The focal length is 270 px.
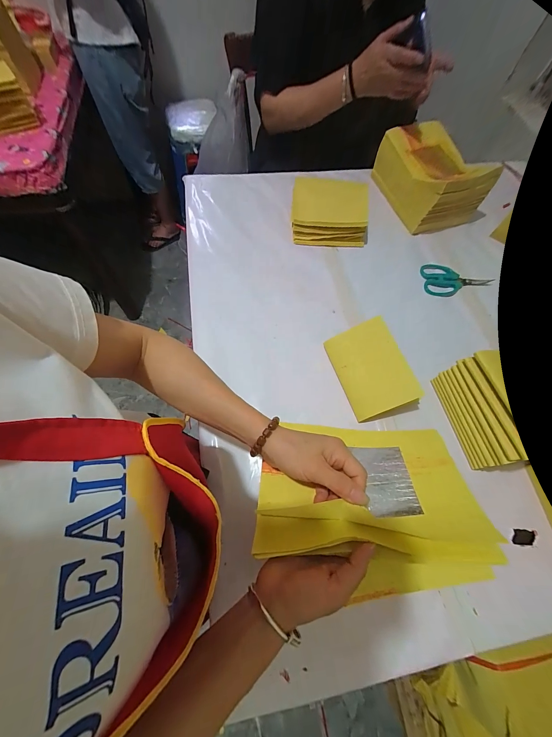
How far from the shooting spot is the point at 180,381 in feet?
1.015

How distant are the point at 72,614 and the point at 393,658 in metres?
0.394

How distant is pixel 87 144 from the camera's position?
4.150 feet

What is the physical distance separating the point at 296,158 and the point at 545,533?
1.052 m

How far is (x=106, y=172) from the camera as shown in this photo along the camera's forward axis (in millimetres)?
1399

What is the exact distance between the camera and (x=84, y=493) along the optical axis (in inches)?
6.15

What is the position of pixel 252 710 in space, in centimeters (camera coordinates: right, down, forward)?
(-2.7, 39.7, 31.7)

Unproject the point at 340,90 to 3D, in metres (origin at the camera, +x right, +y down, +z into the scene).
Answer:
(0.152, -0.652, 0.642)

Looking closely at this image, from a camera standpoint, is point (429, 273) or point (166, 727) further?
point (429, 273)

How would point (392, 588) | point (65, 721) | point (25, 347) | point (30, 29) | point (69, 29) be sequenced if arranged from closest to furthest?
point (65, 721) < point (25, 347) < point (392, 588) < point (69, 29) < point (30, 29)

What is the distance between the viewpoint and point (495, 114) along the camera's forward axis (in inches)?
39.65

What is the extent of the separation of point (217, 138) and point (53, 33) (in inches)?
30.44

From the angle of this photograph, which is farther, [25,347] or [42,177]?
[42,177]

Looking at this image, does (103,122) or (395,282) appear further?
(103,122)

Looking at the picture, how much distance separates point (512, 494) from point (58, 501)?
1.894ft

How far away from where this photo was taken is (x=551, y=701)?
63.6cm

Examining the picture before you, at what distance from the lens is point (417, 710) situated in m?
0.873

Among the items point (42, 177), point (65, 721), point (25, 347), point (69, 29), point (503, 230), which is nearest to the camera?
point (65, 721)

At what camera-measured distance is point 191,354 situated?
0.331 meters

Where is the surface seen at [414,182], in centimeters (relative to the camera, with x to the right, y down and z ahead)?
(31.0, -41.7, 61.2)

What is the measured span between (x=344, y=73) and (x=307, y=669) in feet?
3.515

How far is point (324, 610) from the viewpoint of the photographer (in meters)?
0.224

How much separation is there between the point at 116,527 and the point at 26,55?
154.1 cm
